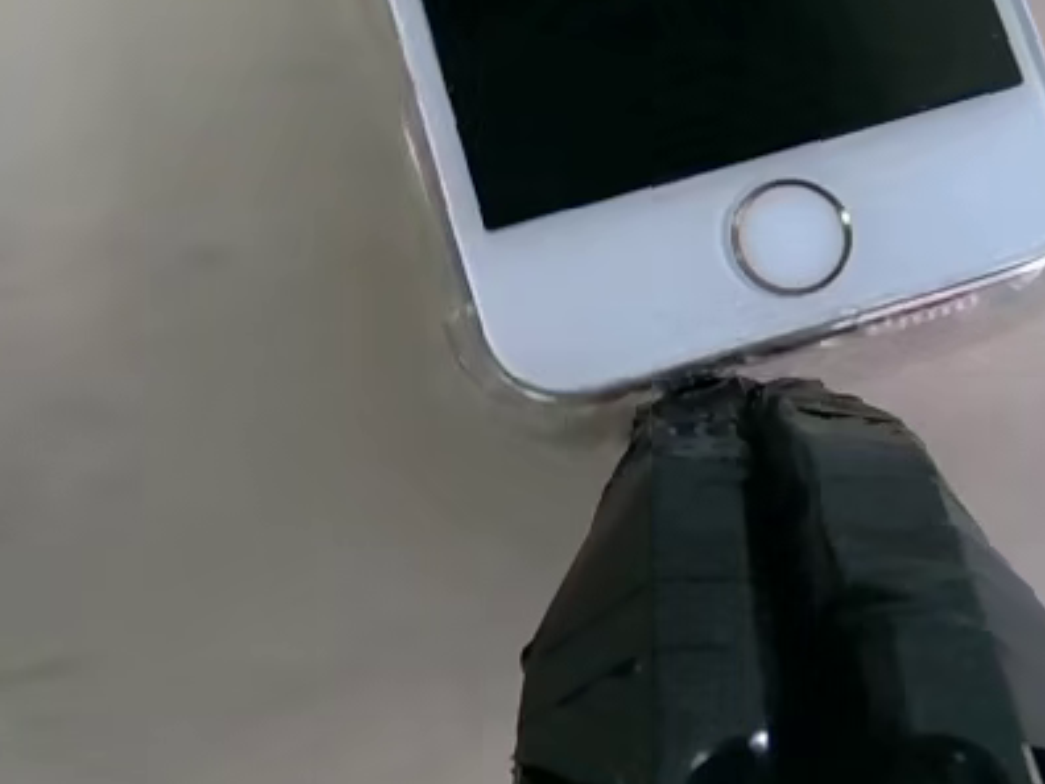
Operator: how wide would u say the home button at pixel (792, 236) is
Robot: 1.1 cm
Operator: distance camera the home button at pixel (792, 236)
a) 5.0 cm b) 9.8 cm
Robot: b
